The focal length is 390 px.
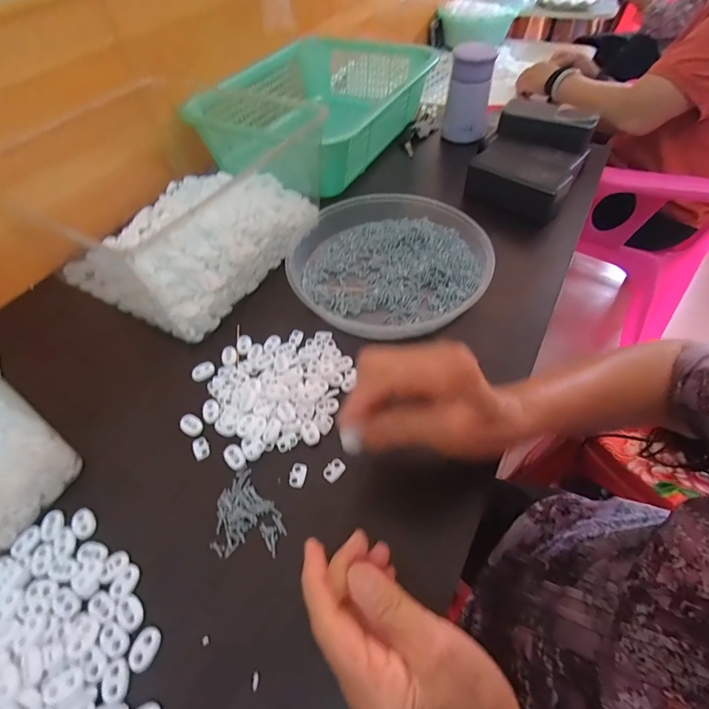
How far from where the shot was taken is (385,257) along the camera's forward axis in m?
0.490

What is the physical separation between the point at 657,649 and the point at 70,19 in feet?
2.668

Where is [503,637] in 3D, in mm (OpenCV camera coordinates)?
(133, 253, 344)

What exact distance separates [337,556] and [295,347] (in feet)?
0.737

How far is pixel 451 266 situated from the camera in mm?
457

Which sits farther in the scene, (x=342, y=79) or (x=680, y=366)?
(x=342, y=79)

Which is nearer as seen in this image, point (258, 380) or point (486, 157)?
point (258, 380)

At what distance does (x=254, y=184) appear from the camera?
513 millimetres

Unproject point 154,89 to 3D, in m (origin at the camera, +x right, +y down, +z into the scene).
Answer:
(-0.295, -0.390, 0.566)

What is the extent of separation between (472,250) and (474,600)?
1.310ft

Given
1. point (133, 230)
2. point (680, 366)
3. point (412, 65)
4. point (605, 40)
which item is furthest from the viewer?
point (605, 40)

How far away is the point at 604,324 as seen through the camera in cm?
138.7

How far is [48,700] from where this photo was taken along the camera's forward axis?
23.8 centimetres

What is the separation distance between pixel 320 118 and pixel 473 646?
499mm

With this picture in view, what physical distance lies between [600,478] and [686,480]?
11.9cm

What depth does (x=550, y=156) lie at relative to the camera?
528mm

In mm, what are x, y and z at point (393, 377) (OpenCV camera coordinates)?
(23, 14, 230)

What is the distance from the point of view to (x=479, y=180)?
53.4 cm

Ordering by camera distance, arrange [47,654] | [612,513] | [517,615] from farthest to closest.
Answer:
[612,513] → [517,615] → [47,654]

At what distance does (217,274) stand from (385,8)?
126.0cm

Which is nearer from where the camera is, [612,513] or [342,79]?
[612,513]

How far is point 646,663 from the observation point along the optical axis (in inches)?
8.88

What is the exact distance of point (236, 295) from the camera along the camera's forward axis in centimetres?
44.9
